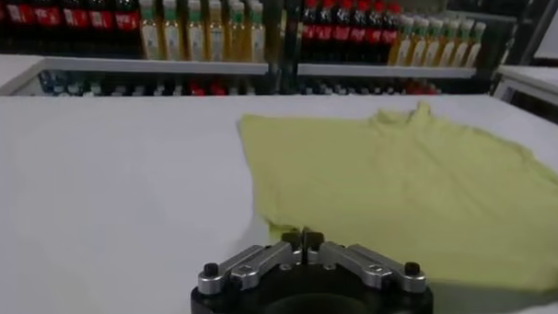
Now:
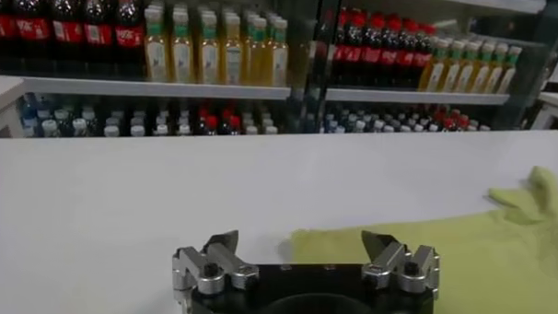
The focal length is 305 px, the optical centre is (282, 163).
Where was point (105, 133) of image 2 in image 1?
hidden
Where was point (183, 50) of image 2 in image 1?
[173, 31]
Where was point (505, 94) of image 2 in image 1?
[472, 68]
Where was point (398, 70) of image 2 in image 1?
[367, 46]
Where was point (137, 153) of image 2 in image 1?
[128, 107]
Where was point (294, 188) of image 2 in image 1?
[234, 129]
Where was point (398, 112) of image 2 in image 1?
[374, 86]
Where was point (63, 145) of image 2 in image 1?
[76, 101]
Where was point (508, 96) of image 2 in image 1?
[475, 69]
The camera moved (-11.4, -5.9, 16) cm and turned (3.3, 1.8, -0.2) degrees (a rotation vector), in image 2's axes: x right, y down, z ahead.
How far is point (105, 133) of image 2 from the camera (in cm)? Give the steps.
Match in image 1: hidden, so can't triangulate
Depth by eye ~ 90.2 cm
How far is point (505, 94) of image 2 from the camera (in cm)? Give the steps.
Match in image 1: (472, 68)
Lens distortion: small
Corrected for the turn = (472, 68) rotated by (-3.3, -1.8, 0.2) degrees = (456, 89)
Shift in x = 456 - 505 = -49 px
Pixels from centre = 456 - 282 = 174 px
Depth = (focal length * move right - pixels from centre * move ahead) / shift = (305 * (-11.4) - 174 * 16) / (-49) = (-3477 - 2784) / (-49) = -6261 / (-49) = 127.8 cm
